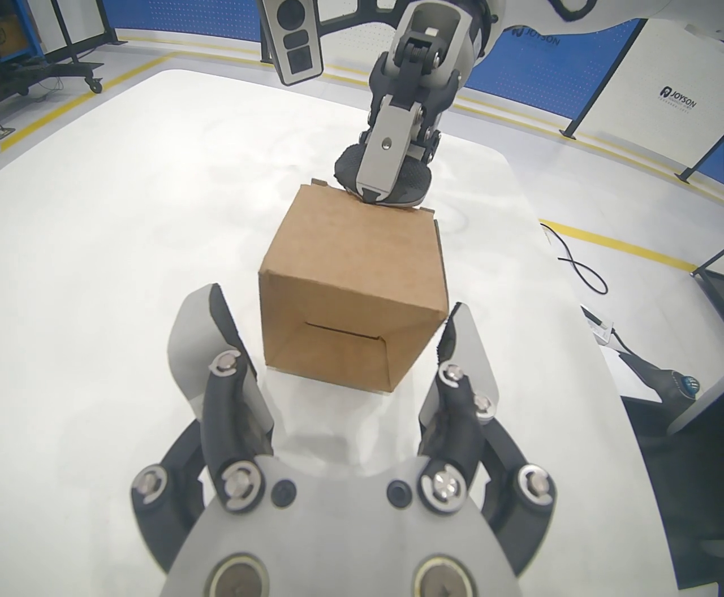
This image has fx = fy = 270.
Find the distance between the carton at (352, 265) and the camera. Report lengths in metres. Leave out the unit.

0.116

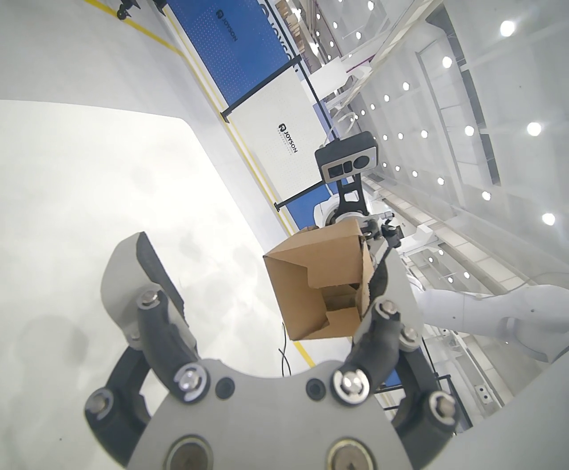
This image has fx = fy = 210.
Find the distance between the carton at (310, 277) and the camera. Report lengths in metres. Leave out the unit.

0.165

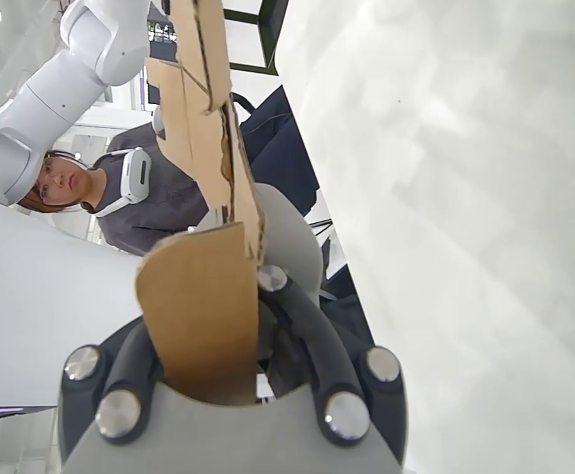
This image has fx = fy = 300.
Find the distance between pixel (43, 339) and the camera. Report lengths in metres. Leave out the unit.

0.306

